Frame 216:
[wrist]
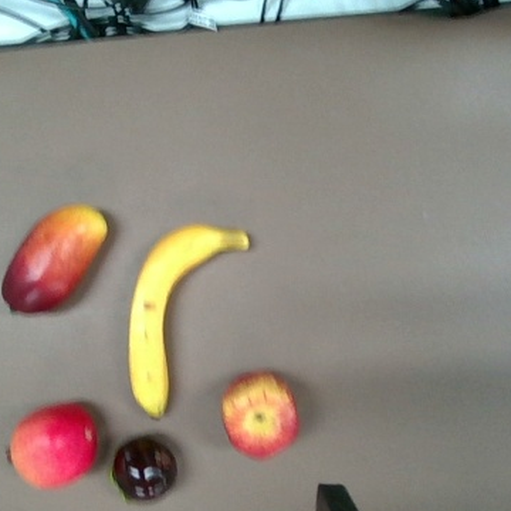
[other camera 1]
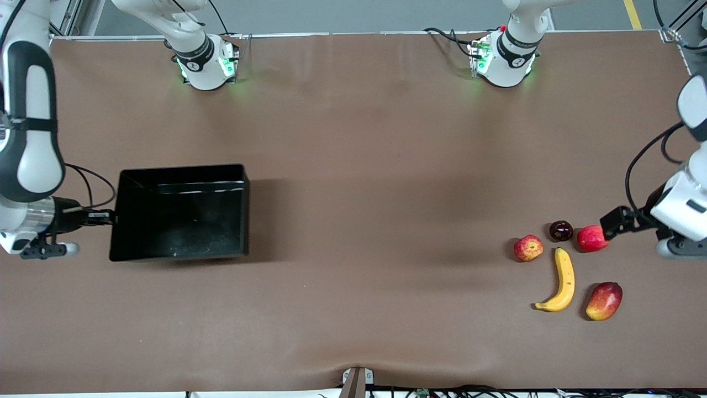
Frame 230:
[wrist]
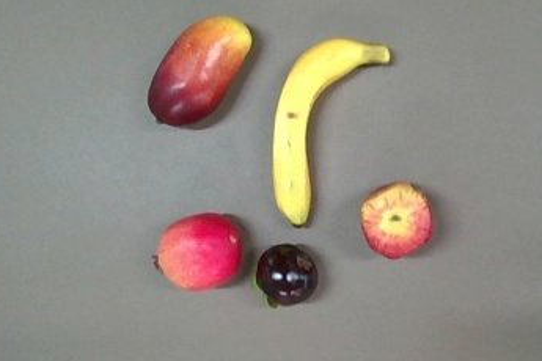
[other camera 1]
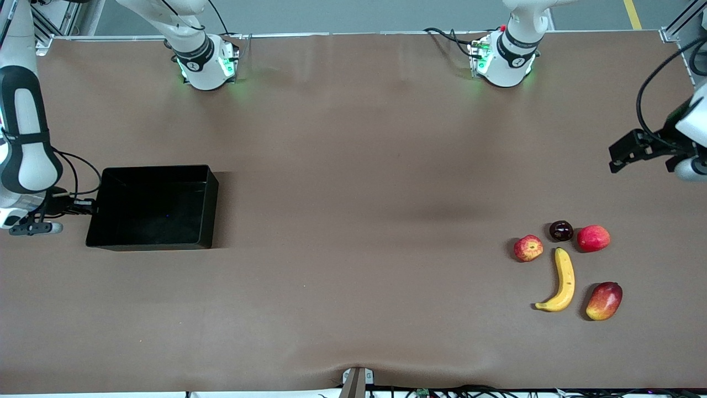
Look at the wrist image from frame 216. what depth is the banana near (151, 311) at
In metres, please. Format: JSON {"value_m": 0.499}
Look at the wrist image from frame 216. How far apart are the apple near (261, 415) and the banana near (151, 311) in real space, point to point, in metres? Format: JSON {"value_m": 0.134}
